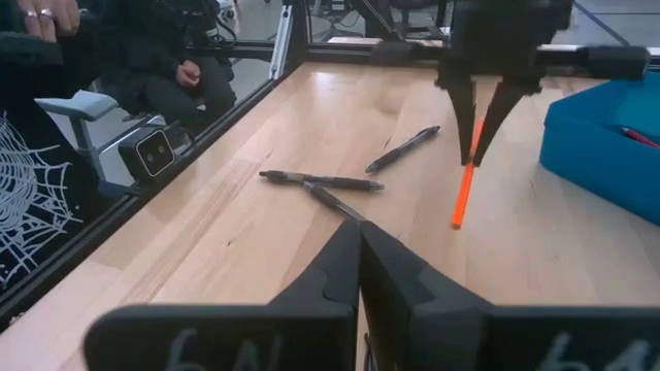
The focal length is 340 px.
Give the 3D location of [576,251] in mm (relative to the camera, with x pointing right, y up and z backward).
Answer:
(210, -58, -280)

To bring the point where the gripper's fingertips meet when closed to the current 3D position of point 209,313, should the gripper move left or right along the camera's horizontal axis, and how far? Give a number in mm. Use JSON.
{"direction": "left", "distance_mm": 23}

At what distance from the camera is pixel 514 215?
318 millimetres

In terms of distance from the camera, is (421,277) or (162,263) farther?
(162,263)

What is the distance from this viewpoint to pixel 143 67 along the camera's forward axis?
4.562 ft

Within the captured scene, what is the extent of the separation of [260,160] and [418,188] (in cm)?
19.4

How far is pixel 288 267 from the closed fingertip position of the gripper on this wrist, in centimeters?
18.8

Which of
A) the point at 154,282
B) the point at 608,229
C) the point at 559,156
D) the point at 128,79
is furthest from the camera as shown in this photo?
the point at 128,79

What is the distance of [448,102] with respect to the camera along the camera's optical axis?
1.707 feet

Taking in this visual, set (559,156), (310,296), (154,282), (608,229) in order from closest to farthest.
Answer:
(310,296) < (154,282) < (608,229) < (559,156)

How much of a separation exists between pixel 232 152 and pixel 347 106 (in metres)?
0.196

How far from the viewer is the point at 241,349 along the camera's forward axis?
3.6 centimetres

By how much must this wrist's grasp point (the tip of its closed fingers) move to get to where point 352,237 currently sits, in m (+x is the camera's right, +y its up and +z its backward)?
(-0.004, 0.004, 0.021)

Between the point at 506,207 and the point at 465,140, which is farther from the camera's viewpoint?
the point at 506,207

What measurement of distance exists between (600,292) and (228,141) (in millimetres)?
428

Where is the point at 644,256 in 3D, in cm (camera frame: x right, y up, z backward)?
(26.1, -6.0, -27.4)

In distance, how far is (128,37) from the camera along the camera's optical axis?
4.508ft

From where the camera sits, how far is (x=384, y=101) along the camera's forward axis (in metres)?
0.537

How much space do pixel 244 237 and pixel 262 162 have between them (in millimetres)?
128

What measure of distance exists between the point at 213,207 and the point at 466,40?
0.278m

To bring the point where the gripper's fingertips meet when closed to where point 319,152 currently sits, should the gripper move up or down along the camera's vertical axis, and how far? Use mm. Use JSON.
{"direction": "up", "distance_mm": 59}

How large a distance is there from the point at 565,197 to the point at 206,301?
1.157ft

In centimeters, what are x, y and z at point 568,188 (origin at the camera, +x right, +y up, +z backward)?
(25.1, -0.5, -34.6)

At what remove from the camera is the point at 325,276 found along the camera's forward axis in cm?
6.6

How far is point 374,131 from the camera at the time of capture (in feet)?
1.510

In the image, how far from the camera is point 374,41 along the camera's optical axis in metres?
0.718

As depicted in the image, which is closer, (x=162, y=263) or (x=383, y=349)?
(x=383, y=349)
